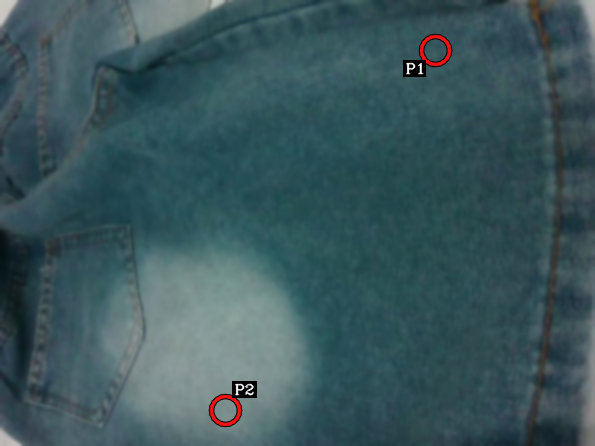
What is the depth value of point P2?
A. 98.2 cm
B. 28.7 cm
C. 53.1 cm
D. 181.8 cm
B.
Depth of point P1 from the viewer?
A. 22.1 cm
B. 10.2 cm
A.
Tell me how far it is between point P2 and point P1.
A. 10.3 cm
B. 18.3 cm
B.
